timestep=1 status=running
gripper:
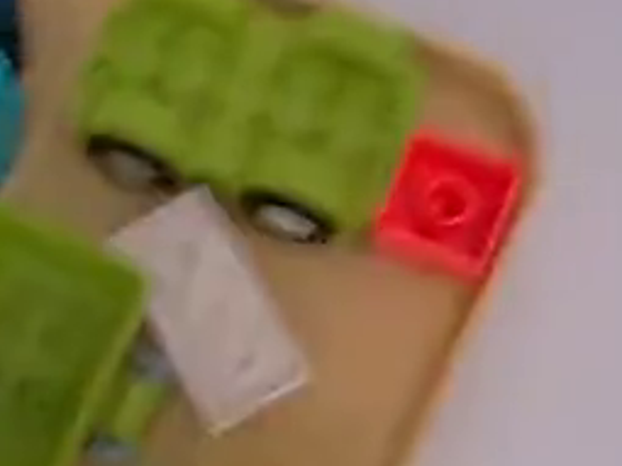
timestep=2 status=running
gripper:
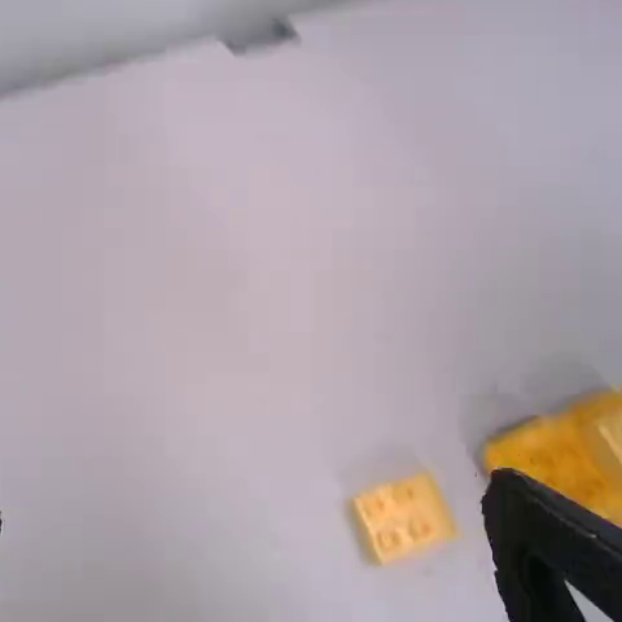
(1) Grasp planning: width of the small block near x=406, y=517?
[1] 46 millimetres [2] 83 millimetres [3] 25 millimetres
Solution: 1
